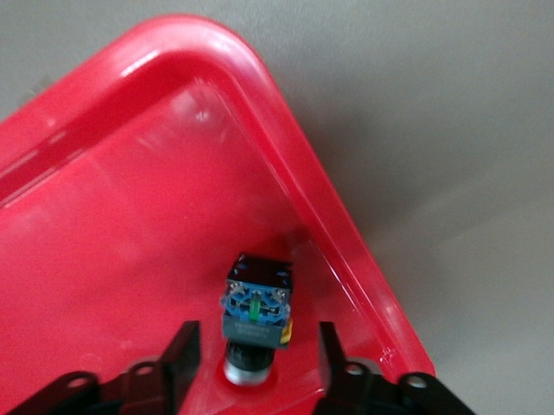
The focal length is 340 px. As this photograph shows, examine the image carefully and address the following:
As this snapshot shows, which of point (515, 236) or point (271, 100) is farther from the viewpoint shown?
point (515, 236)

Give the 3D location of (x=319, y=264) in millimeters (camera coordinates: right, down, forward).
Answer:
(25, 33, 210)

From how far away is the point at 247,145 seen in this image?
179 millimetres

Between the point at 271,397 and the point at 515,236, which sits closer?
the point at 515,236

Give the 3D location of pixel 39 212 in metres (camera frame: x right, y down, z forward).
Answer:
(-0.137, 0.001, 0.190)

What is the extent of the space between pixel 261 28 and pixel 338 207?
0.095 metres

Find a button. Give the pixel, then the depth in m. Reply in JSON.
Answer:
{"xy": [256, 307], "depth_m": 0.181}

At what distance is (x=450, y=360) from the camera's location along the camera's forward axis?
9.89 inches

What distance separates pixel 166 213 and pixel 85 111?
0.071 m

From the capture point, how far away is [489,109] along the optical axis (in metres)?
0.179

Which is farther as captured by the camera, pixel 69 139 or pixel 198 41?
pixel 69 139

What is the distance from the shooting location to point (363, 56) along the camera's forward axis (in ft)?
0.548

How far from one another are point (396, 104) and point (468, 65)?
4.0cm

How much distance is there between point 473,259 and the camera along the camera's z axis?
0.217 metres

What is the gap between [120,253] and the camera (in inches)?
8.02

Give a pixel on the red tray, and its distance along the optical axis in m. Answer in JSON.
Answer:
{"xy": [103, 216], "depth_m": 0.194}

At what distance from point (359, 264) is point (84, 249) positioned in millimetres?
162

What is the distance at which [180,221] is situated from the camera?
19.7cm

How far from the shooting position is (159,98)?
0.163 m
